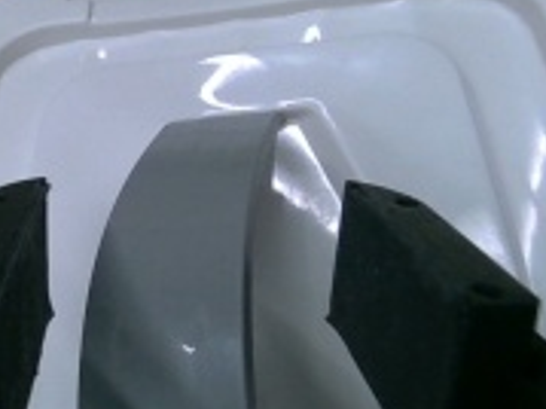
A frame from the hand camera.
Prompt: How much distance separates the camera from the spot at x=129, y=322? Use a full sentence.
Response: In camera coordinates, the spot at x=129, y=322 has a depth of 9.6 centimetres.

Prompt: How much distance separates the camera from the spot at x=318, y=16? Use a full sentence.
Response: In camera coordinates, the spot at x=318, y=16 has a depth of 17.9 centimetres.

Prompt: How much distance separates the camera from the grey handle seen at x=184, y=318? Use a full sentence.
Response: In camera coordinates, the grey handle seen at x=184, y=318 has a depth of 9.6 centimetres.

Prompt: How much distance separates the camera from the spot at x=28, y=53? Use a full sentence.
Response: In camera coordinates, the spot at x=28, y=53 has a depth of 17.6 centimetres.

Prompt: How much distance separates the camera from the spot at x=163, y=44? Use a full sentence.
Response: In camera coordinates, the spot at x=163, y=44 has a depth of 17.7 centimetres.

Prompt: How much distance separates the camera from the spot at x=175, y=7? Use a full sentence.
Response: In camera coordinates, the spot at x=175, y=7 has a depth of 17.9 centimetres.

